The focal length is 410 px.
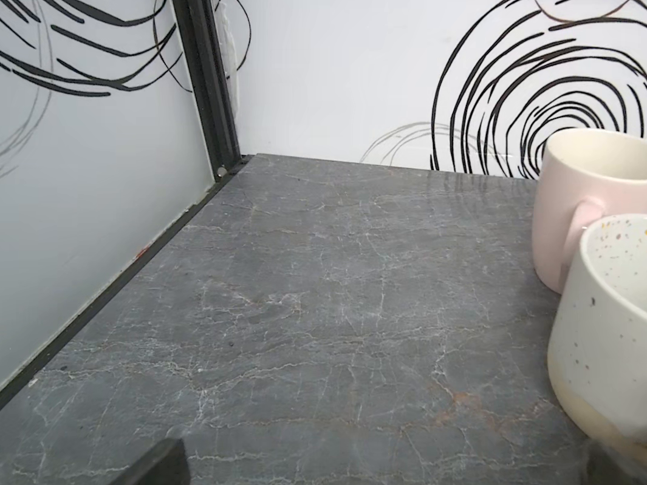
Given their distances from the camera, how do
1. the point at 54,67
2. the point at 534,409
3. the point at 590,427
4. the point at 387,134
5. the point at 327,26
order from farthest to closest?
the point at 387,134 → the point at 327,26 → the point at 54,67 → the point at 534,409 → the point at 590,427

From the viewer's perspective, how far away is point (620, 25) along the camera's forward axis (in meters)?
0.375

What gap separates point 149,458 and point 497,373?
0.216 metres

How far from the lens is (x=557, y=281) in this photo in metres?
0.280

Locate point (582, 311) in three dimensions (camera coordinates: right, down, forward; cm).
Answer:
(12.4, 3.1, 18.0)

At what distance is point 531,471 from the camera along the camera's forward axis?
201mm

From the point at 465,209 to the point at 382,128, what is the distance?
17.0cm

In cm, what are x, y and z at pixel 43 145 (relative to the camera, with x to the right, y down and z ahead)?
(-21.4, -7.2, 35.3)

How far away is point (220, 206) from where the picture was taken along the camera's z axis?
1.417 ft

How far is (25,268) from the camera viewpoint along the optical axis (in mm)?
349

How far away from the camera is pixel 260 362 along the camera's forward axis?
27.5cm

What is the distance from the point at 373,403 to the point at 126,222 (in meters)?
0.312

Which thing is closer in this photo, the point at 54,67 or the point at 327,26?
the point at 54,67

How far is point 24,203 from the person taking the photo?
34.4 cm

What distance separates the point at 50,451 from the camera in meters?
0.245

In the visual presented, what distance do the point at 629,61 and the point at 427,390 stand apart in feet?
1.321

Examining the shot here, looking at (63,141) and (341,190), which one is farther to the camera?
(341,190)

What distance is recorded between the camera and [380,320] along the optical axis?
0.958 ft

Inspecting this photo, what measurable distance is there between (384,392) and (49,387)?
20.3cm

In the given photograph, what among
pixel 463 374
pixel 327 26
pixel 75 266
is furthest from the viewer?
pixel 327 26

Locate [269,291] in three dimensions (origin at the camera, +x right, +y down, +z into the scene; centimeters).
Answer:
(-3.9, 3.5, 32.6)

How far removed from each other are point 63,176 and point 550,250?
39.0 cm

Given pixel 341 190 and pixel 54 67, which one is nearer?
pixel 54 67
